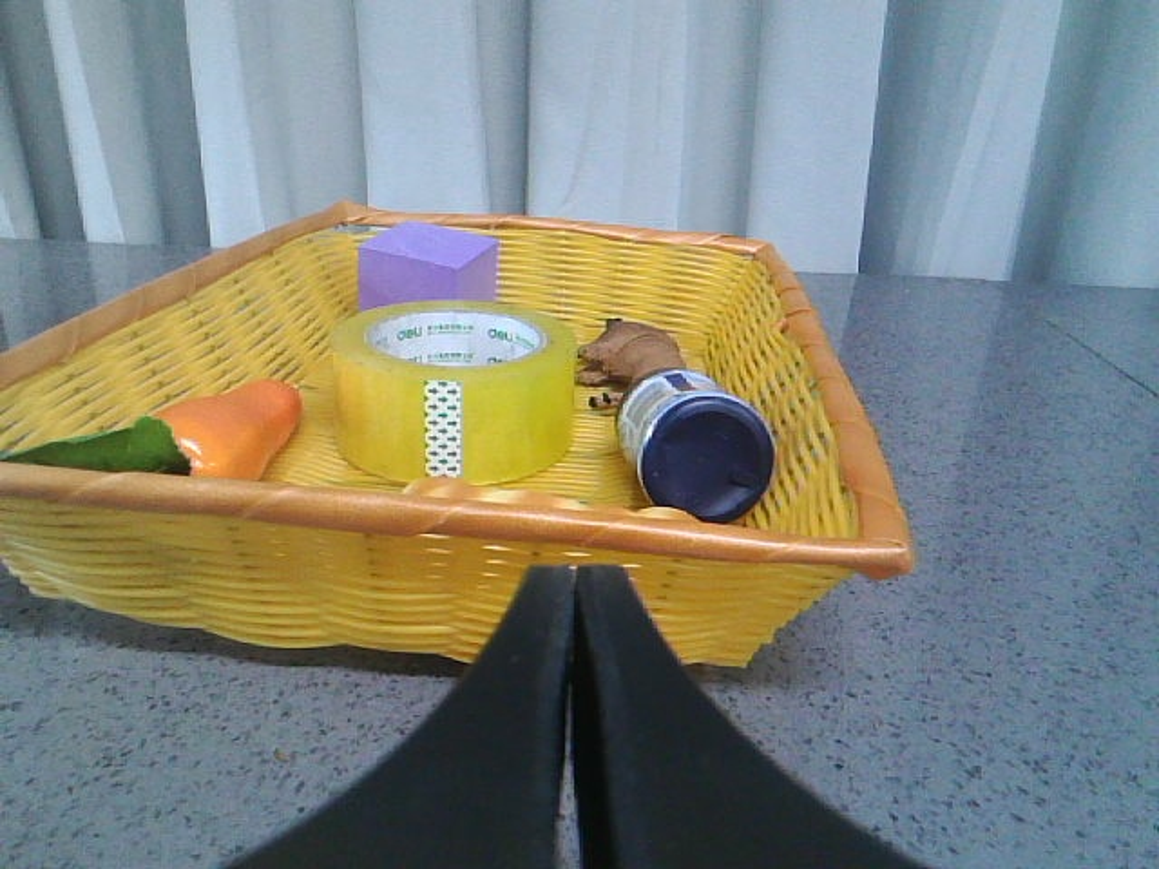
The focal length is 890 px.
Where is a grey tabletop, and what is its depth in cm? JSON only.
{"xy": [1015, 545], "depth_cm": 36.4}
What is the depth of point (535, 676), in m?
0.084
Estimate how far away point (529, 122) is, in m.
0.713
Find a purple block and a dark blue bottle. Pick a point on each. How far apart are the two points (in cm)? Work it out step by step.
Purple block: at (426, 267), depth ≈ 47.7 cm
Dark blue bottle: at (698, 455), depth ≈ 31.3 cm
Offset in the image plane ≈ 15.4 cm
Depth offset = 47.7 - 31.3 = 16.4 cm
Straight-line distance = √(offset in the image plane² + depth offset²) = √(15.4² + 16.4²) = 22.5 cm
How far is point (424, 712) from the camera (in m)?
0.266
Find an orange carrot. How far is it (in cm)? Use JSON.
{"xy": [227, 426], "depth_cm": 33.3}
